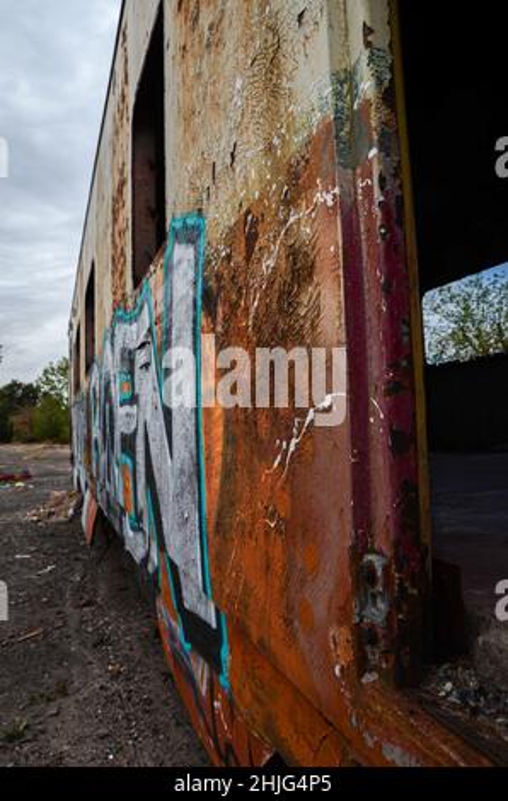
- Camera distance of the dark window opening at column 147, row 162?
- 2.32 m
